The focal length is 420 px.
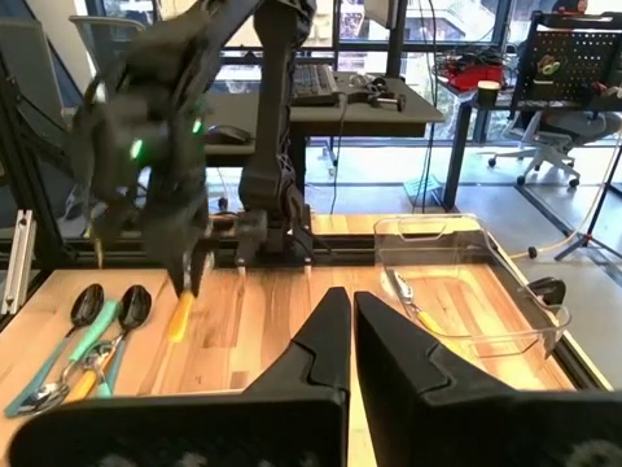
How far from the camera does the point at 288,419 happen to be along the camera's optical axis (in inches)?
1.35

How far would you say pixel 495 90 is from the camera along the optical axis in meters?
2.106

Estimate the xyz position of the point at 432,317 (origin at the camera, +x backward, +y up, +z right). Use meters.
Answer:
(-0.596, -0.119, 0.174)

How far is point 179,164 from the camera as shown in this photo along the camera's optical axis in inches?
16.10

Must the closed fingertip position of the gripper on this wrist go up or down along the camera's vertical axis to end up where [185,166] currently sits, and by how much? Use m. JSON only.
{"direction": "up", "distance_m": 0.084}

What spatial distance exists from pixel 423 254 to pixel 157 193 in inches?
18.30

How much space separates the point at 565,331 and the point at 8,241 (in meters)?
0.883

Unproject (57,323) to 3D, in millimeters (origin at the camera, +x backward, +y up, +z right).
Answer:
(-577, -123, -346)

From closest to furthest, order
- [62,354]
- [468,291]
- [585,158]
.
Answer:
[62,354] < [468,291] < [585,158]

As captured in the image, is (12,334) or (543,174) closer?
(12,334)

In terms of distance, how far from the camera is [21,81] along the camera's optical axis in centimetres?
167.8

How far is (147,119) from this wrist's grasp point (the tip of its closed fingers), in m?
0.329

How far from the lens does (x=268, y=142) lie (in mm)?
612

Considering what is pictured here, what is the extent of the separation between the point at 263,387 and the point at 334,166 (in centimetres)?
325.2

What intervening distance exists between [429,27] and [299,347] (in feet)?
11.957

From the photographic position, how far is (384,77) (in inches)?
52.64

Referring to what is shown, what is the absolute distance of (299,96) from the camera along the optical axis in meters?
1.055

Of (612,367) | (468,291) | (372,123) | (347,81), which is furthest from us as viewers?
(612,367)

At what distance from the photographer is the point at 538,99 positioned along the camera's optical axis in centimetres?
209.4

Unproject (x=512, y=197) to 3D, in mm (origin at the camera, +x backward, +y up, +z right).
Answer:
(-3006, 259, 1464)

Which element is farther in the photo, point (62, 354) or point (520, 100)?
point (520, 100)

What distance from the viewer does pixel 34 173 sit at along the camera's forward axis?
610 millimetres

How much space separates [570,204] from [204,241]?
315.1cm

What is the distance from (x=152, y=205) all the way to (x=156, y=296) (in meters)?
0.270

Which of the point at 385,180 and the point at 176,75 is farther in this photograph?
the point at 385,180

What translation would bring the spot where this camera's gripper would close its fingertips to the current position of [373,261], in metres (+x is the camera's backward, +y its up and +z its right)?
(-0.603, -0.029, 0.094)

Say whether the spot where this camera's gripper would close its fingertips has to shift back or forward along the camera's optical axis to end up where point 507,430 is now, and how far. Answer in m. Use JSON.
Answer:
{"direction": "back", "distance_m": 0.071}
